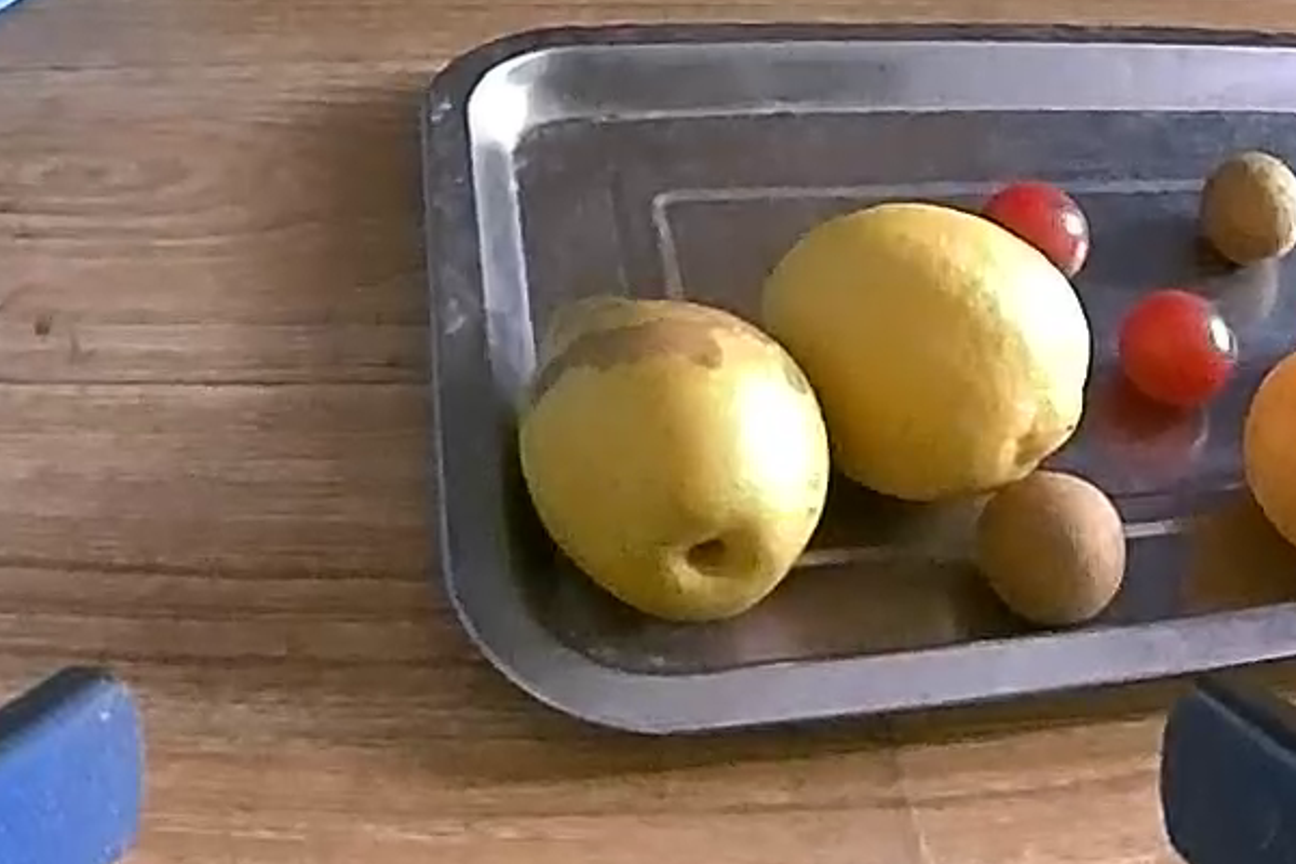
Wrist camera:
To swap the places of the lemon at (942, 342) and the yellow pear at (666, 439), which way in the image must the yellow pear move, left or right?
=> right
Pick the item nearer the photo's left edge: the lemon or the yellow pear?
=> the yellow pear
